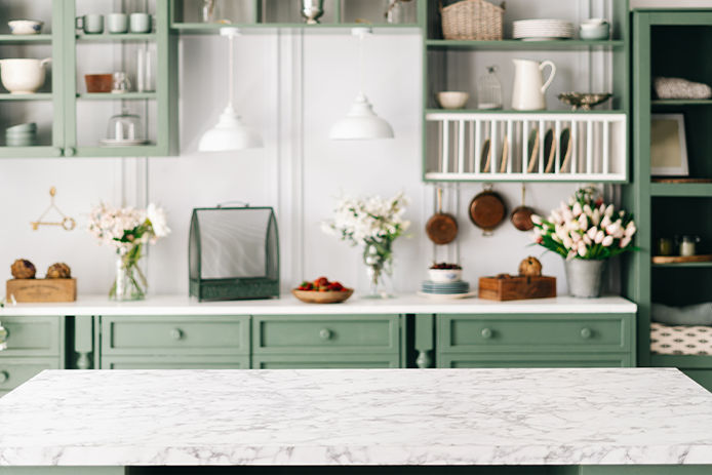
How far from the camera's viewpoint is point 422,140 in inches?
159

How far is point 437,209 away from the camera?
4.43 m

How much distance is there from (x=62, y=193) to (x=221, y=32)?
4.18 feet

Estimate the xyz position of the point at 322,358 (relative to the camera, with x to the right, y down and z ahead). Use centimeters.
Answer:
(-16, 58, 385)

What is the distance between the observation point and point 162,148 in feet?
13.2

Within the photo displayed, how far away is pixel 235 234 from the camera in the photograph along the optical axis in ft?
13.6

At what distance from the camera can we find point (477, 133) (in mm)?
4094

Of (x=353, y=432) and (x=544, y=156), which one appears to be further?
(x=544, y=156)

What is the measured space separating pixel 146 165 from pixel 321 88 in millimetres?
1042

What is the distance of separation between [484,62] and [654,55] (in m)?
0.89

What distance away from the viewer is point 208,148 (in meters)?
3.89

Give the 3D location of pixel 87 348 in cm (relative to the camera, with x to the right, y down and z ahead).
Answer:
(-128, 53, 383)

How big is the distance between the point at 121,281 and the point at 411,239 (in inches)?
61.2

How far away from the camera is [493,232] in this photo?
14.6 feet

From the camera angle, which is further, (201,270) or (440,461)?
(201,270)

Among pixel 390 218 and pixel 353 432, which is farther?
pixel 390 218

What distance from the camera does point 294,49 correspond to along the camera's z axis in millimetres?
4367

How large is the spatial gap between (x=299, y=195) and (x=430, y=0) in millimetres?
1257

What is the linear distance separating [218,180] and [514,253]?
1.68m

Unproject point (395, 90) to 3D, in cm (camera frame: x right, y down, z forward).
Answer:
(22, -80, 440)

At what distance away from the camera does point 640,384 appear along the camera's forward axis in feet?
7.27
